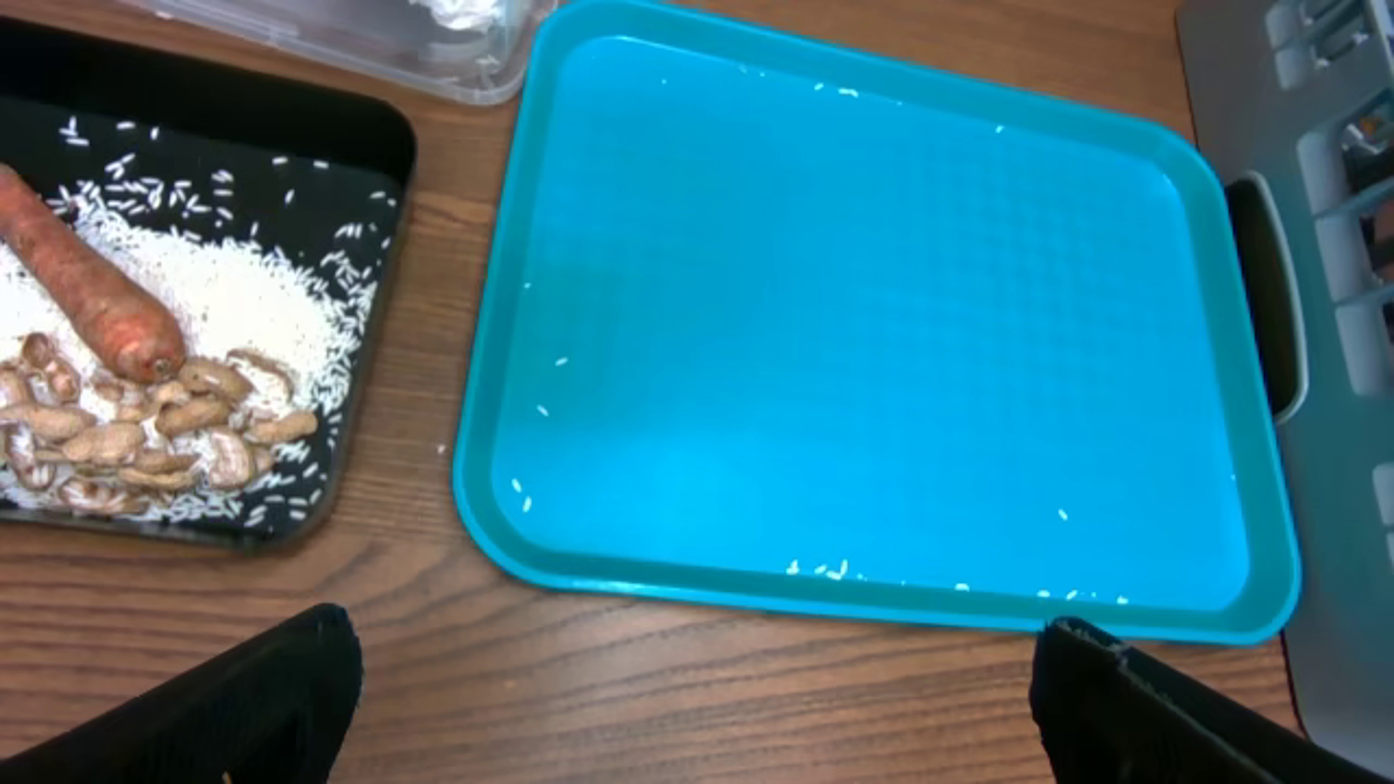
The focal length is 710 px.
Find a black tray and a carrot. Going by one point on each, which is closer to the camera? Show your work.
Black tray: pixel (234, 118), depth ≈ 30.1 cm
Carrot: pixel (123, 323), depth ≈ 25.2 cm
Compare the depths: 25.2 < 30.1
Answer: carrot
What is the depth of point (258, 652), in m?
0.08
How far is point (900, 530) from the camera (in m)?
0.33
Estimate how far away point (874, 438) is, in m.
0.34
